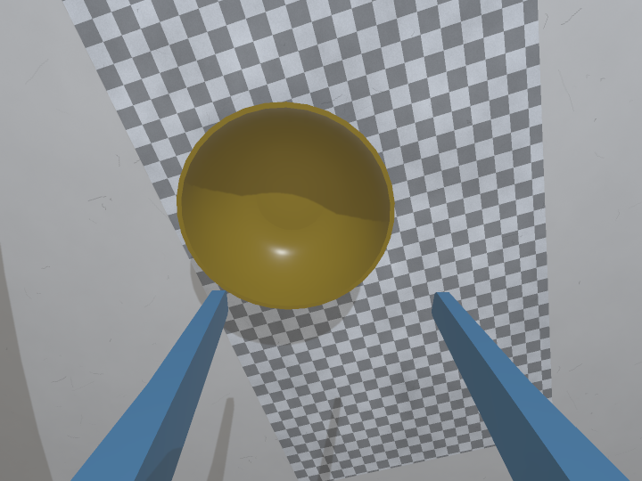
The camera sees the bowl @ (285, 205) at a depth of 10 inches.
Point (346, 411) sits 14 inches from the camera.
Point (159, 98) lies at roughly 9 inches from the camera.
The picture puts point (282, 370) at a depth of 13 inches.
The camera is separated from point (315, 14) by 9 inches.
